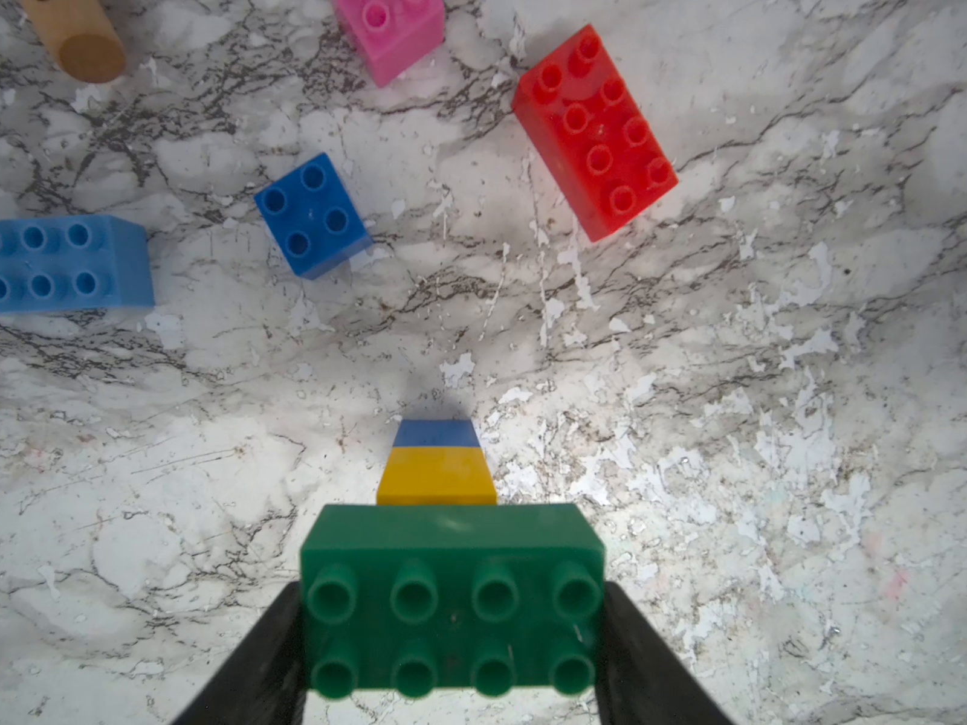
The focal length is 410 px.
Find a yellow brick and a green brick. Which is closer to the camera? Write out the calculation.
Yellow brick: at (431, 476), depth ≈ 12.2 cm
Green brick: at (451, 595), depth ≈ 8.1 cm
Comparison: 8.1 < 12.2
Closer to the camera: green brick
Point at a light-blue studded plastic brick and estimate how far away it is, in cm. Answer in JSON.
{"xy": [60, 263], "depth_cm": 15.4}
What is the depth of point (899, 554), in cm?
19.3
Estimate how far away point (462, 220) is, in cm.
17.1
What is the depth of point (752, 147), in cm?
17.0
